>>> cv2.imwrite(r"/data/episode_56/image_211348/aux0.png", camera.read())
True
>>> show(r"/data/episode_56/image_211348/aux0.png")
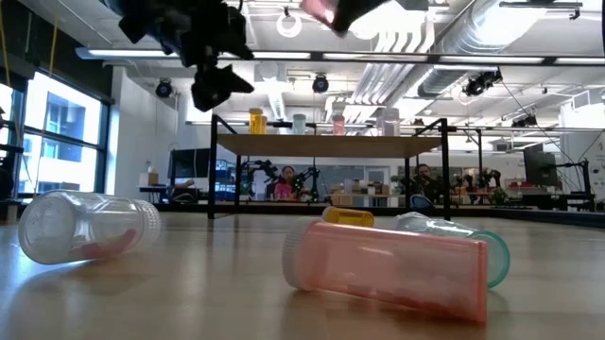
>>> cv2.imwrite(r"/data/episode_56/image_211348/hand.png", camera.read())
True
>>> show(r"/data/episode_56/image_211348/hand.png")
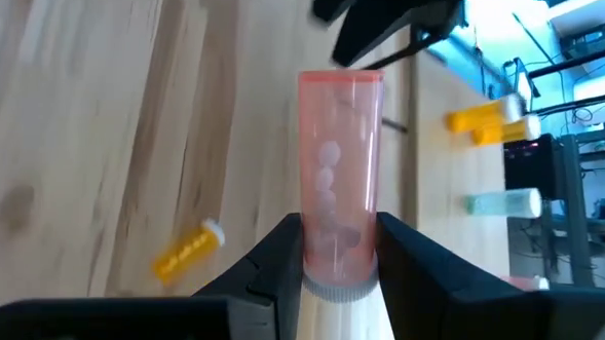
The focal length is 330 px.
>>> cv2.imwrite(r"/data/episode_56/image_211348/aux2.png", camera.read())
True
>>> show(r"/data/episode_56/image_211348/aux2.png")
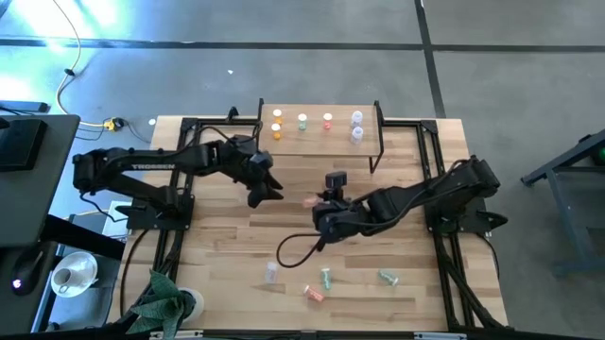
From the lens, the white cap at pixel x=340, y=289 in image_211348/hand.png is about 96 mm away.
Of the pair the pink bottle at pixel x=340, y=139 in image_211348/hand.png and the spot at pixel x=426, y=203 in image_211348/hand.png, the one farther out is the spot at pixel x=426, y=203 in image_211348/hand.png.
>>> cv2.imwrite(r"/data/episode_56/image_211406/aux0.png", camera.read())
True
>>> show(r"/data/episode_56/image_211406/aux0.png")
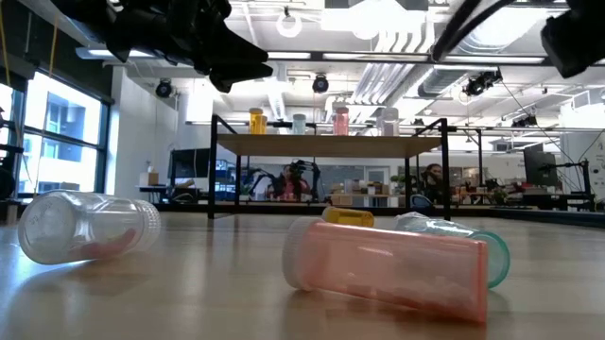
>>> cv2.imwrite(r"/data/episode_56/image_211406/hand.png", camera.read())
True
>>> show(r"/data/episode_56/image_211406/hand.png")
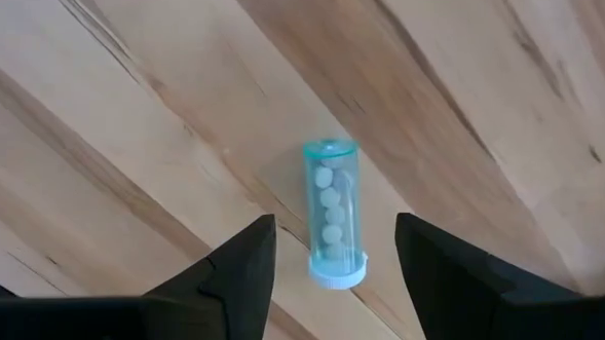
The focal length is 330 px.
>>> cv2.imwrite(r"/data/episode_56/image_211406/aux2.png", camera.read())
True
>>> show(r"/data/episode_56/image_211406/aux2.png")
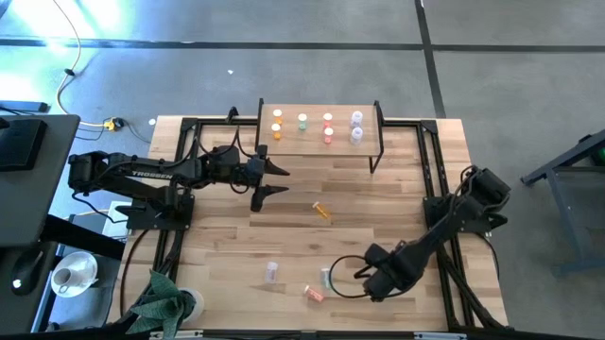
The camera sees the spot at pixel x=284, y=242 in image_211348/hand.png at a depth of 82 mm.
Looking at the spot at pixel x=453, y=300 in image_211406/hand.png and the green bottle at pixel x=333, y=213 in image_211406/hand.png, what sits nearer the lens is the spot at pixel x=453, y=300 in image_211406/hand.png.
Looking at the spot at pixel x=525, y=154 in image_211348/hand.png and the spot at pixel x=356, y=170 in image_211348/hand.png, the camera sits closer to the spot at pixel x=356, y=170 in image_211348/hand.png.
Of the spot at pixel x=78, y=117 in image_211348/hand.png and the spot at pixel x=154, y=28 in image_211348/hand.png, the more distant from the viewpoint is the spot at pixel x=154, y=28 in image_211348/hand.png.
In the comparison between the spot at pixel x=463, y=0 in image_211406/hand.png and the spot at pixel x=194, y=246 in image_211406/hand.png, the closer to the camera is the spot at pixel x=463, y=0 in image_211406/hand.png.
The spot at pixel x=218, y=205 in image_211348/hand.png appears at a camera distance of 333 mm.
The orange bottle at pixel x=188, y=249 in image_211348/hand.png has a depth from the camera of 304 mm.
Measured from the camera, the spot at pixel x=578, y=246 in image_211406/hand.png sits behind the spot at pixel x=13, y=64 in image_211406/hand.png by 37 mm.
